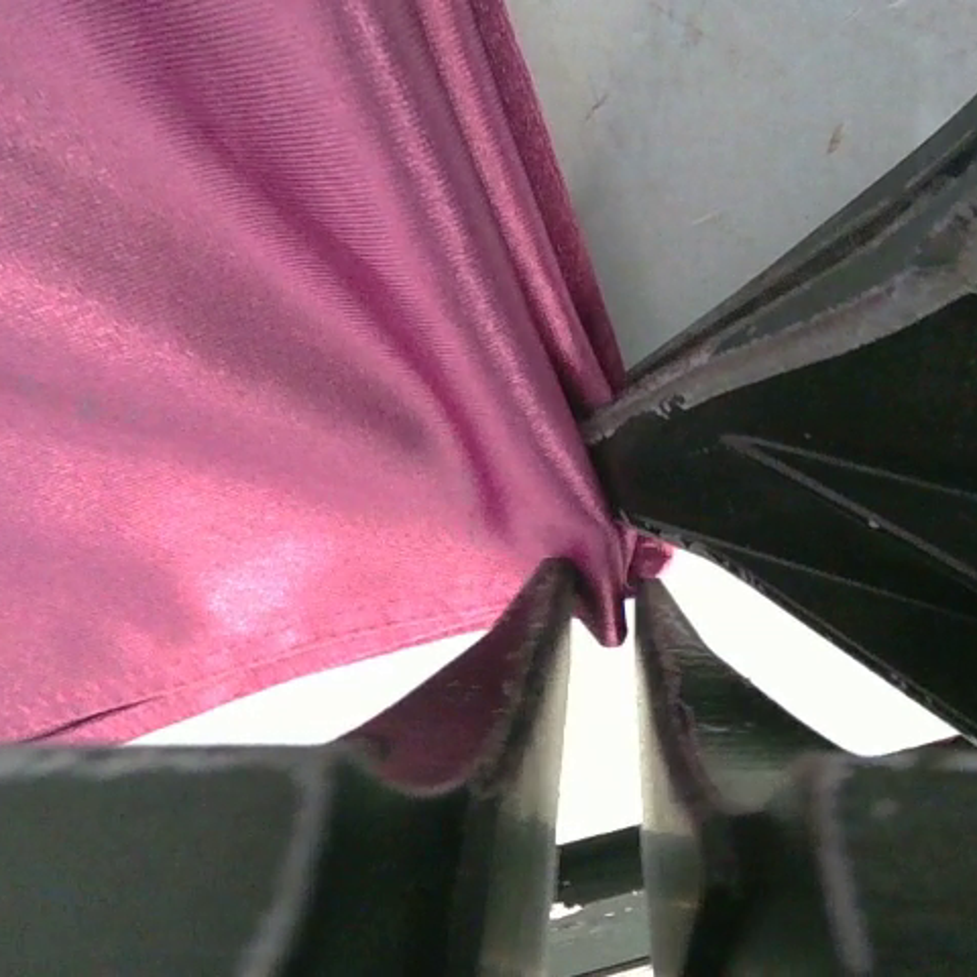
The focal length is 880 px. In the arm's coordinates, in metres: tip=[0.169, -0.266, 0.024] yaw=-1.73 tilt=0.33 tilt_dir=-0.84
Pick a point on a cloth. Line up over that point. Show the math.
Cloth: at (182, 347)
Going straight down, the gripper lands at: (592, 572)
Offset right in the picture ≈ -0.058 m
Offset up in the picture ≈ 0.045 m
Picture right, in the arm's axes = (cos(yaw), sin(yaw)) = (cos(-1.73), sin(-1.73)) = (-0.159, -0.987)
Picture up, in the arm's axes = (-sin(yaw), cos(yaw)) = (0.987, -0.159)
Move = offset right × picture right + offset up × picture up = -0.058 × (-0.159, -0.987) + 0.045 × (0.987, -0.159) = (0.054, 0.050) m
New position = tip + move = (0.169, -0.266) + (0.054, 0.050) = (0.223, -0.216) m
Length of the move = √(0.054² + 0.050²) = 0.074 m
Lined up already (within 0.02 m)? 0.074 ≥ 0.02, so no
